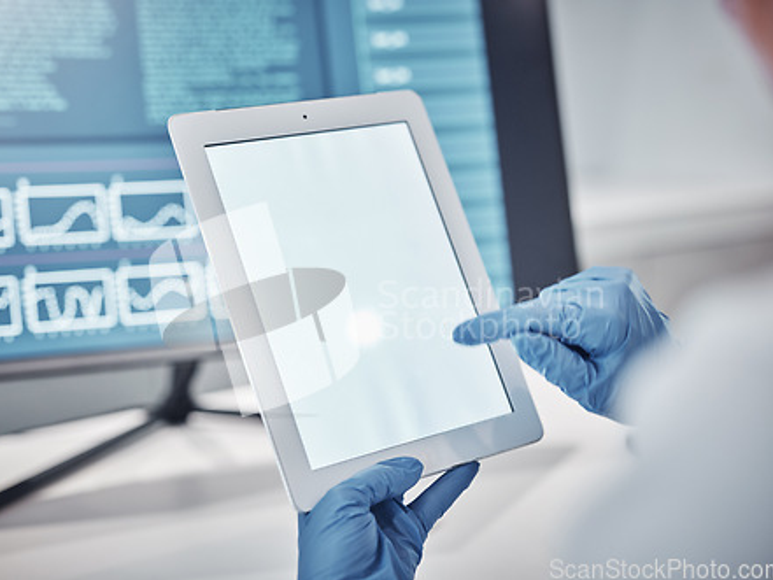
Checking: how far is the blue latex glove at <577, 332> from the tablet at <351, 288>?
Answer: From the blue latex glove at <577, 332> to the tablet at <351, 288> it is 13.5 centimetres.
Tell me if the tablet is wider than 20 centimetres.
Answer: no
Longest visible extent of the tablet?
Answer: Lengthwise, the tablet comes in at around 23.7 centimetres.
